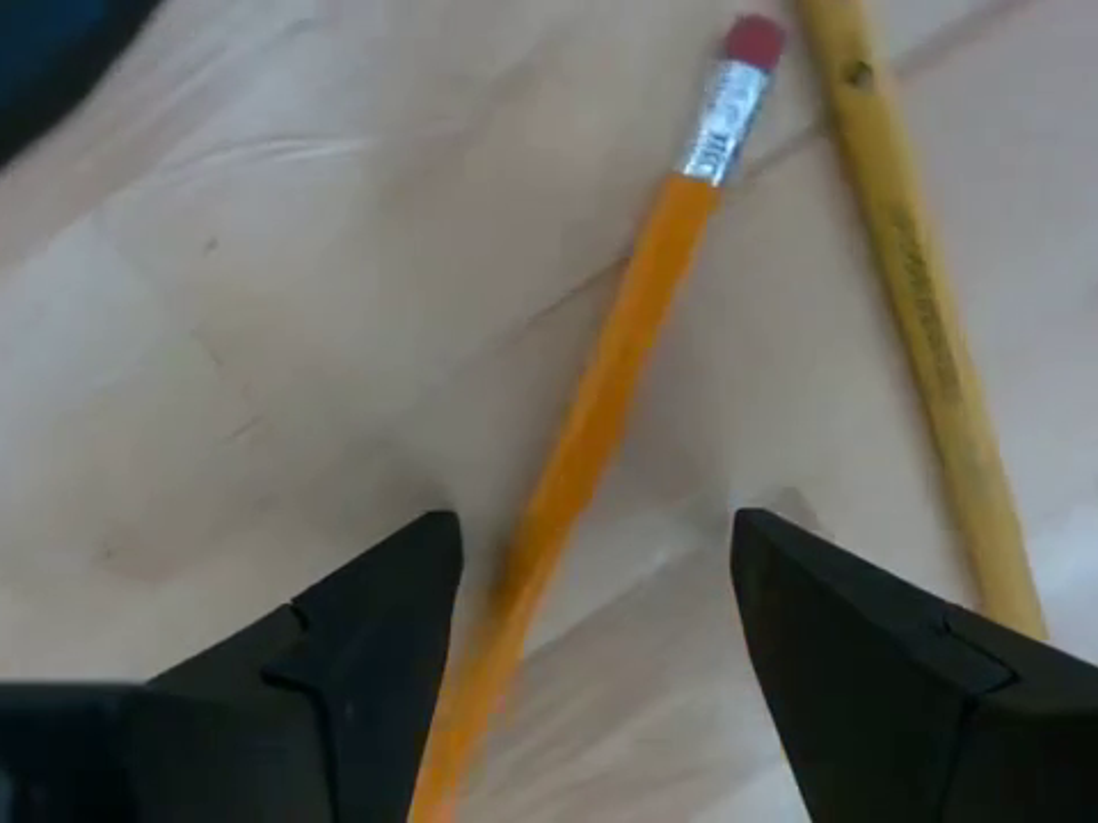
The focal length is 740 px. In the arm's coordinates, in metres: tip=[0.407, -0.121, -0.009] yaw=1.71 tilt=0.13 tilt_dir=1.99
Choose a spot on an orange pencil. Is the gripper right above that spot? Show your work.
Orange pencil: pixel (593, 435)
Where the gripper would land: (598, 548)
Gap right in the picture ≈ -0.002 m
Gap up in the picture ≈ 0.020 m
Picture right, in the arm's axes = (cos(yaw), sin(yaw)) = (cos(1.71), sin(1.71)) = (-0.139, 0.990)
Picture up, in the arm's axes = (-sin(yaw), cos(yaw)) = (-0.990, -0.139)
Move = gap right × picture right + gap up × picture up = -0.002 × (-0.139, 0.990) + 0.020 × (-0.990, -0.139) = (-0.020, -0.005) m
Goal = tip + move = (0.407, -0.121) + (-0.020, -0.005) = (0.387, -0.126) m
Distance to move = √((-0.020)² + (-0.005)²) = 0.021 m
Lined up (within 0.02 m)? 0.021 ≥ 0.02, so no
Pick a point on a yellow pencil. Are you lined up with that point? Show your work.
Yellow pencil: pixel (913, 300)
Where the gripper would land: (598, 548)
Gap right in the picture ≈ 0.039 m
Gap up in the picture ≈ 0.037 m
Picture right, in the arm's axes = (cos(yaw), sin(yaw)) = (cos(1.71), sin(1.71)) = (-0.139, 0.990)
Picture up, in the arm's axes = (-sin(yaw), cos(yaw)) = (-0.990, -0.139)
Move = gap right × picture right + gap up × picture up = 0.039 × (-0.139, 0.990) + 0.037 × (-0.990, -0.139) = (-0.042, 0.033) m
Goal = tip + move = (0.407, -0.121) + (-0.042, 0.033) = (0.365, -0.088) m
Distance to move = √((-0.042)² + 0.033²) = 0.053 m
Lined up (within 0.02 m)? 0.053 ≥ 0.02, so no
